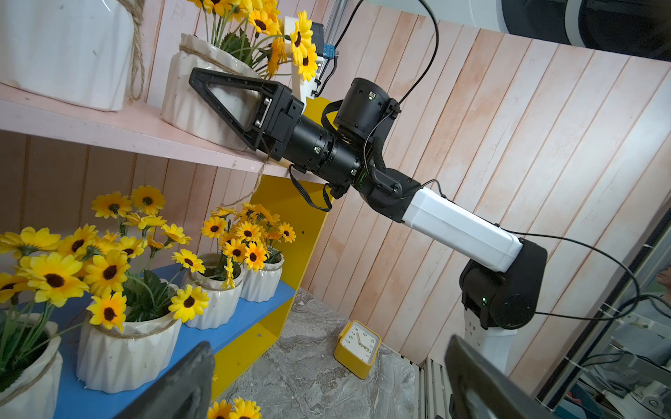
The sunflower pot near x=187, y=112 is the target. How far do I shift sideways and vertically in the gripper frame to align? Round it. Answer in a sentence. In the end effector's frame, pointing the fingers straight at the sunflower pot near x=187, y=112 calls for a shift of 0.13 meters left and 0.07 meters up.
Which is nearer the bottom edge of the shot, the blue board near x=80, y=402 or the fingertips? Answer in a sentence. The blue board near x=80, y=402 is nearer the bottom of the shot than the fingertips.
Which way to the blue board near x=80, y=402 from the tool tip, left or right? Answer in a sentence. To line up with the blue board near x=80, y=402, the gripper must shift left.
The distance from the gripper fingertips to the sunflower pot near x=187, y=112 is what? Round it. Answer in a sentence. The sunflower pot near x=187, y=112 lies roughly 0.22 meters from the fingertips.
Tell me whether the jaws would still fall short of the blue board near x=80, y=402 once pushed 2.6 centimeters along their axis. yes
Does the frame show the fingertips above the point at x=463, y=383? Yes.
